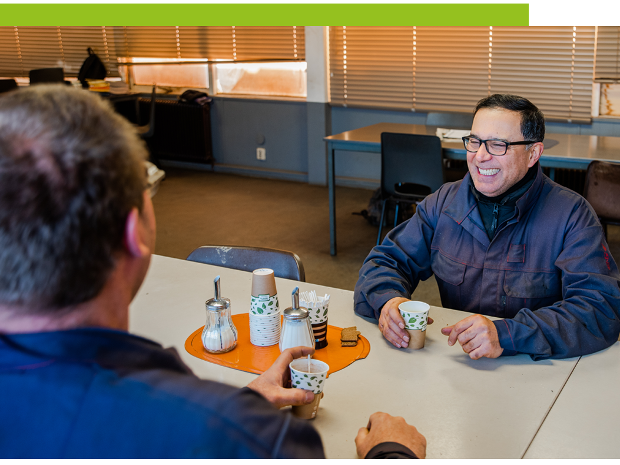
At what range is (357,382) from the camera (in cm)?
137

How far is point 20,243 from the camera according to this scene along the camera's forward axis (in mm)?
644

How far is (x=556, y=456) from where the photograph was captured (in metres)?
1.11

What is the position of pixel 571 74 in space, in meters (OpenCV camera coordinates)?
(2.10, -1.27, 5.01)

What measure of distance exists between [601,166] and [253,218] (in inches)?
111

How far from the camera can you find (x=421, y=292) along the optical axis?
3.68m

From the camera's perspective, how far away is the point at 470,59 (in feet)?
17.7

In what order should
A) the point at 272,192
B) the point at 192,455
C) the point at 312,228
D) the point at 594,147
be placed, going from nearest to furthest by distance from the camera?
1. the point at 192,455
2. the point at 594,147
3. the point at 312,228
4. the point at 272,192

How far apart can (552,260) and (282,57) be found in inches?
197

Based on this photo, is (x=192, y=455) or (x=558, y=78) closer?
(x=192, y=455)

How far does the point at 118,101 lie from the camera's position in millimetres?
6938

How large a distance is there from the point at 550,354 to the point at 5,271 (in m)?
1.21

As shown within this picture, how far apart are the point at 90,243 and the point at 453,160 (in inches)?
197

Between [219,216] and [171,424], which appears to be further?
[219,216]

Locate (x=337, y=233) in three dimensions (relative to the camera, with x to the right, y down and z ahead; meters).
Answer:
(0.21, 0.01, 4.84)

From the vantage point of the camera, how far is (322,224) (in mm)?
5058

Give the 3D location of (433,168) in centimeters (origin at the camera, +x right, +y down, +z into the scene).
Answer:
(76, -40, 384)

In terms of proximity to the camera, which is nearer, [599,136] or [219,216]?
[599,136]

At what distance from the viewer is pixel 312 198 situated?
591cm

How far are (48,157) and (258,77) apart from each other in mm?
6209

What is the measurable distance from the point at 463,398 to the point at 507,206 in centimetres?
71

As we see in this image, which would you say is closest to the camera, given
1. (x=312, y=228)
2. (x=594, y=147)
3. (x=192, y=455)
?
(x=192, y=455)

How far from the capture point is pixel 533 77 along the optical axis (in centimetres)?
516
